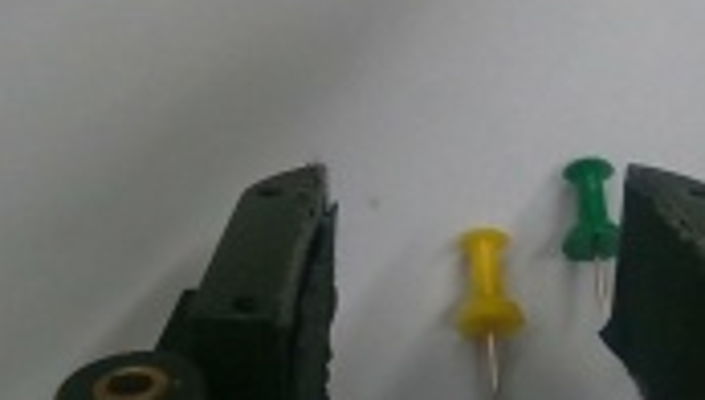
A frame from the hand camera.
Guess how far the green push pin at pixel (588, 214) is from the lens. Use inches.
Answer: 4.9
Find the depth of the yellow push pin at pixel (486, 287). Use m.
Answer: 0.118
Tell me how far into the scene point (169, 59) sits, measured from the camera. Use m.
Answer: 0.139
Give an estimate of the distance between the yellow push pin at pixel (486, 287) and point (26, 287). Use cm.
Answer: 6.3
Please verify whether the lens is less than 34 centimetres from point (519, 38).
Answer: Yes.
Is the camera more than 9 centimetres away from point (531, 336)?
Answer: Yes.
